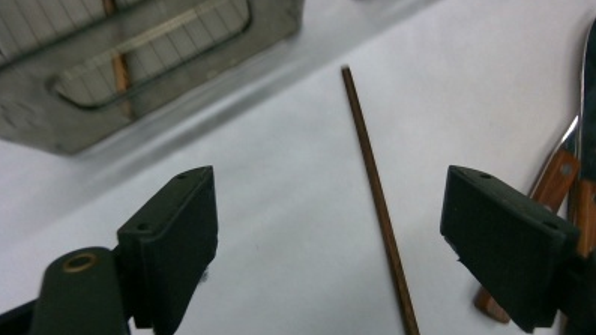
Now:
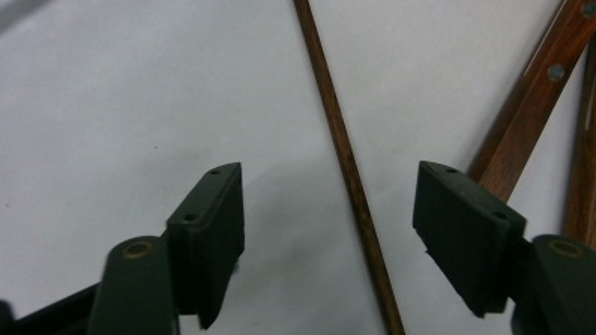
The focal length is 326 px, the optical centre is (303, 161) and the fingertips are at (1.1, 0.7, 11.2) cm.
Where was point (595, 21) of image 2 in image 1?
[570, 178]
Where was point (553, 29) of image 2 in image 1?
[542, 180]
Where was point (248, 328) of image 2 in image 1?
out of view
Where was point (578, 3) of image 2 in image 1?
[558, 164]
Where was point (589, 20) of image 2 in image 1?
[566, 177]
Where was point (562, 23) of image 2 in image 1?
[548, 177]
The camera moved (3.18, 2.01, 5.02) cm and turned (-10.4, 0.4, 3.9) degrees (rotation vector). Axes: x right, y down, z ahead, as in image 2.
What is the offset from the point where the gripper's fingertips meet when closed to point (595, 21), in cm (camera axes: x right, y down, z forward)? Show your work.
In image 1: (570, 178)
Lens distortion: small
With the camera's turn undone = (570, 178) rotated by (10.4, -0.4, -3.9) degrees = (568, 100)
Parallax in y = 100 - 21 = 79 px
Pixels from centre = 100 - 161 = -61 px
Depth = (focal length * move down - pixels from centre * move ahead) / parallax = (326 * 2.01 - (-61) * 5.02) / 79 = (655.26 - (-306.22)) / 79 = 961.48 / 79 = 12.2 cm
Right of the camera = (x - centre x) * depth / focal length = (595 - 303) * 12.2 / 326 = 10.9 cm
Down from the camera = (y - centre y) * depth / focal length = (21 - 161) * 12.2 / 326 = -5.2 cm
From the fingertips = (right, down, depth) - fingertips = (10.9, -5.2, 12.2) - (1.1, 0.7, 11.2) = (9.8, -5.9, 1.0) cm
Is that point where the fingertips would close? no
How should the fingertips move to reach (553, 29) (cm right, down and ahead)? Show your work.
In image 1: (542, 180)
Lens distortion: small
With the camera's turn undone = (542, 180) rotated by (10.4, -0.4, -3.9) degrees = (540, 104)
Parallax in y = 104 - 29 = 75 px
Pixels from centre = 104 - 161 = -57 px
Depth = (focal length * move down - pixels from centre * move ahead) / parallax = (326 * 2.01 - (-57) * 5.02) / 75 = (655.26 - (-286.14)) / 75 = 941.4 / 75 = 12.6 cm
Right of the camera = (x - centre x) * depth / focal length = (553 - 303) * 12.6 / 326 = 9.7 cm
Down from the camera = (y - centre y) * depth / focal length = (29 - 161) * 12.6 / 326 = -5.1 cm
From the fingertips = (right, down, depth) - fingertips = (9.7, -5.1, 12.6) - (1.1, 0.7, 11.2) = (8.6, -5.8, 1.4) cm
Is that point where the fingertips would close? no
